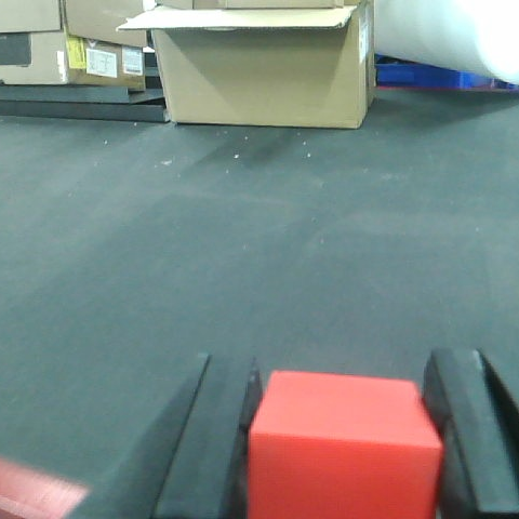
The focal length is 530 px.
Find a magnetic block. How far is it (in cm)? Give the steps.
Location: (346, 448)
Edges: (249, 444), (442, 444)
Apparent size = 442 - 249 = 193 px
Physical size ≈ 3.2 cm
Distance from the camera = focal length · physical size / apparent size = 530 · 3.2 / 193 = 8.8 cm
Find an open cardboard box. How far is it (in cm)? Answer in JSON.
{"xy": [266, 70], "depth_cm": 112.3}
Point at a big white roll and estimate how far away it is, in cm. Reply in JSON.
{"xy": [498, 32], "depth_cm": 107.1}
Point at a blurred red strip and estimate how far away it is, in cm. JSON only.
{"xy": [28, 490], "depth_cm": 41.4}
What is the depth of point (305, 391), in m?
0.103
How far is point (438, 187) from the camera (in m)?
0.859
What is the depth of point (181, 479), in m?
0.073
